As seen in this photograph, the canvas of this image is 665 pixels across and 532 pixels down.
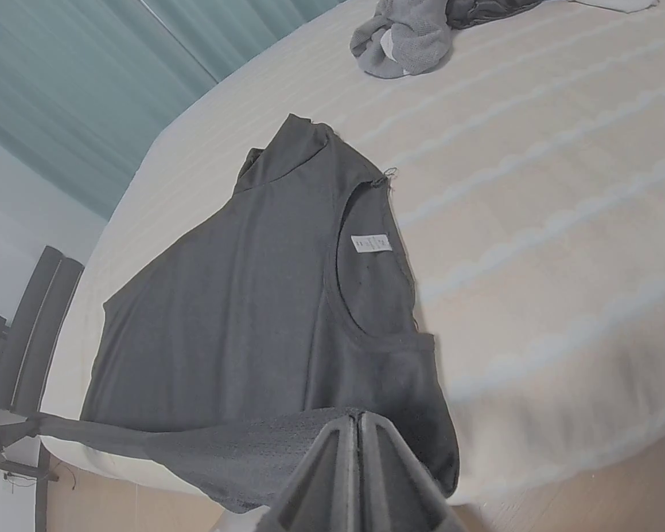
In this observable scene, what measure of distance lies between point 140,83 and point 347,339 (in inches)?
79.15

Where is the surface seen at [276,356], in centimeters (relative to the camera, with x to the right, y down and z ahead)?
(-5.0, 8.2, 26.1)

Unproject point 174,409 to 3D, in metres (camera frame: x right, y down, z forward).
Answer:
(-0.184, 0.164, 0.302)

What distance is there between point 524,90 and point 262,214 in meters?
0.35

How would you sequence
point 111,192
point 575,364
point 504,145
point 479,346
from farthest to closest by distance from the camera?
point 111,192, point 504,145, point 479,346, point 575,364

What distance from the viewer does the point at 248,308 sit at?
312mm

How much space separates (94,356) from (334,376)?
0.58 metres

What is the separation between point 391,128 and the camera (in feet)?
1.11

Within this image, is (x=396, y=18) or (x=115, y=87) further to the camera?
(x=115, y=87)

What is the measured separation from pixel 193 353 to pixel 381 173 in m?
0.29

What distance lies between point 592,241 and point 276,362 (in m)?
0.27

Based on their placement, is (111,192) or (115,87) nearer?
(115,87)

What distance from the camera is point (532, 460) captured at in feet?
0.45

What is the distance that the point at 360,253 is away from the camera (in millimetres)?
261

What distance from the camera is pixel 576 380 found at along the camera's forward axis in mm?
137

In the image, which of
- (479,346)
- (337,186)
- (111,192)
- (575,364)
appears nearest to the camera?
(575,364)

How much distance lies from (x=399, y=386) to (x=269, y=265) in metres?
0.20

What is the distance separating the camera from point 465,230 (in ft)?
0.74

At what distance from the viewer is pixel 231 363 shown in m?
0.29

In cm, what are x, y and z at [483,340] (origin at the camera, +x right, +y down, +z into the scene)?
(10.0, 5.0, 18.0)

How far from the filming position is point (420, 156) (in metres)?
0.29

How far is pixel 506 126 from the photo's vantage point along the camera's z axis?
250mm

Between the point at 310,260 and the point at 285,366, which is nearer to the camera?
the point at 285,366
